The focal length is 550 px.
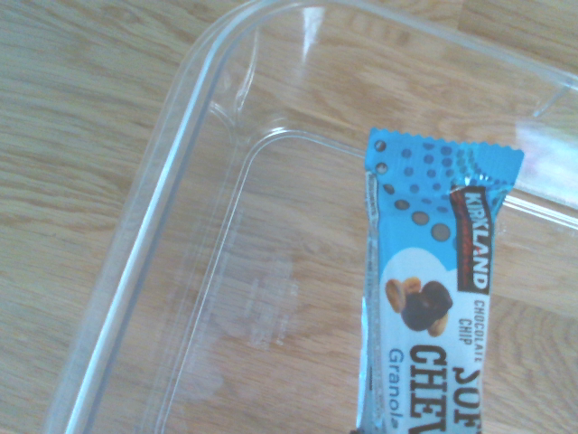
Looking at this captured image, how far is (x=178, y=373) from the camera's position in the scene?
0.689ft

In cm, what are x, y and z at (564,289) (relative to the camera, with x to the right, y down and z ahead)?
(12.1, 3.4, 24.3)

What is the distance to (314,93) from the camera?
0.247 meters

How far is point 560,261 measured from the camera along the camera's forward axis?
24.6cm

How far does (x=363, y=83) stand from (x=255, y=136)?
5.7cm

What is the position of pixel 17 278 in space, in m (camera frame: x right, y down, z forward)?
(-0.103, 0.025, 0.209)

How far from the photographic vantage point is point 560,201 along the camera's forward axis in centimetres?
25.3

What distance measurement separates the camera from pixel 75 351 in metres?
0.206

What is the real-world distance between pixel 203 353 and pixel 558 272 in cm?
15.8

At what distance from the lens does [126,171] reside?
0.739 ft

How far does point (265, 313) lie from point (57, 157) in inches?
4.11

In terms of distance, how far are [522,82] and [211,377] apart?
0.644ft

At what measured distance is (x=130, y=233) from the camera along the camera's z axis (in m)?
0.219

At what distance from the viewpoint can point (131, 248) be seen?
0.218 m

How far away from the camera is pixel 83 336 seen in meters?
0.208

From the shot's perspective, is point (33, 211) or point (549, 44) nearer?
point (33, 211)

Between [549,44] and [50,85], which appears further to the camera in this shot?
[549,44]

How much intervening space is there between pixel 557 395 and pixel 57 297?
0.206m

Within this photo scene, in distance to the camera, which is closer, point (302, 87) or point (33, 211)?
point (33, 211)

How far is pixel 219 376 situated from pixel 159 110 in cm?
11.2

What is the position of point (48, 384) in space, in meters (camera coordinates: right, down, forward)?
(-0.088, 0.063, 0.202)
